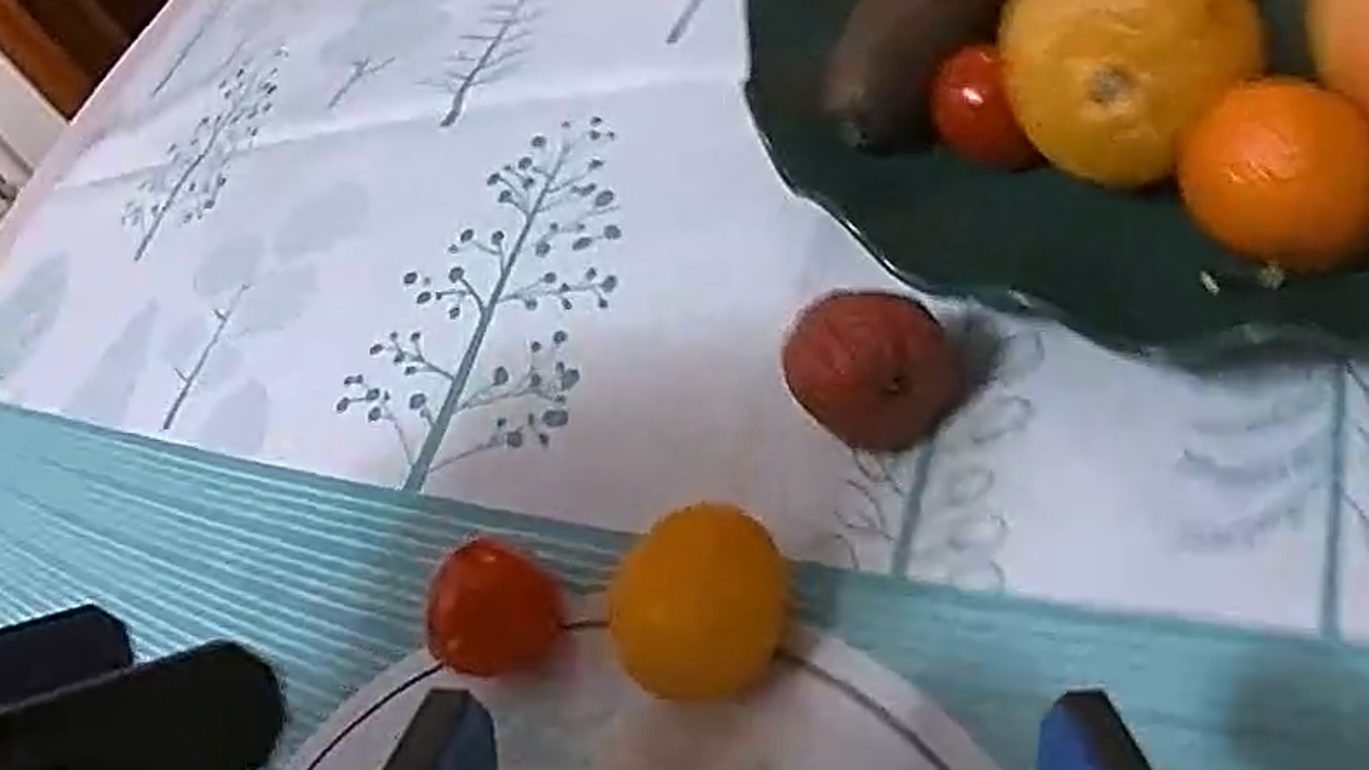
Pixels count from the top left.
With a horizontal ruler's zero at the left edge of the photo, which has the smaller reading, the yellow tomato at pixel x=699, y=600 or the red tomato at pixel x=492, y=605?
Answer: the red tomato
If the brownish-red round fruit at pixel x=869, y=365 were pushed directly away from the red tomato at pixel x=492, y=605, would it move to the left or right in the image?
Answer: right
